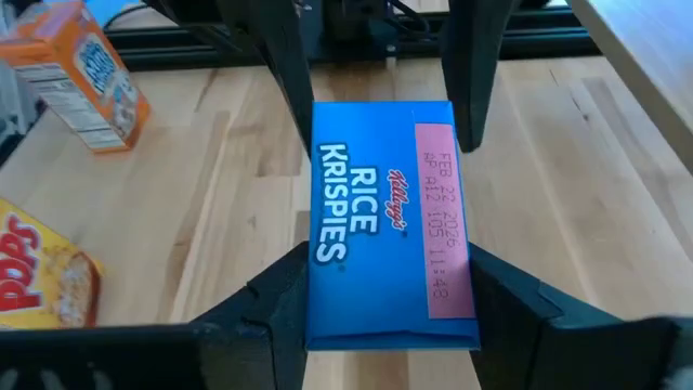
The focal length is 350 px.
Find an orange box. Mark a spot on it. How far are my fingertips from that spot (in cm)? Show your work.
Where the fingertips would meet: pixel (387, 253), depth ~ 10.9 cm
Orange box: pixel (56, 49), depth ~ 27.9 cm
Forward = object depth - fingertip depth = 27.9 - 10.9 = 17.0 cm
Right of the fingertips ~ -24.9 cm
Down from the fingertips ~ -13.5 cm
Total distance = sqrt(forward**2 + right**2 + down**2) = sqrt(17.0**2 + (-24.9)**2 + (-13.5)**2) = 33.0 cm
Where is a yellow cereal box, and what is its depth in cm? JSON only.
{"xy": [49, 272], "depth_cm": 23.1}
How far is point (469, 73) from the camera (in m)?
0.13
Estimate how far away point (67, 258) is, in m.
0.25
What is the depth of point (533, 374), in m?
0.06
